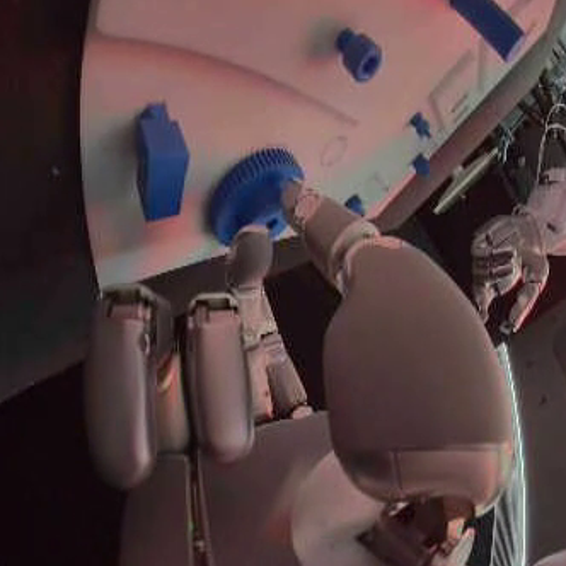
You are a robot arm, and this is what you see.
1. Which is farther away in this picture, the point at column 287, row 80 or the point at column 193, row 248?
point at column 193, row 248
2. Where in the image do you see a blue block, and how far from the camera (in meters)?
column 162, row 157, 0.056 m
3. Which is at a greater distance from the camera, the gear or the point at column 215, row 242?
point at column 215, row 242
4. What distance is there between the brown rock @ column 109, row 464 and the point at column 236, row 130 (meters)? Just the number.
not in view
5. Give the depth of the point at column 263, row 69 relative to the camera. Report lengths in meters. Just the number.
0.069
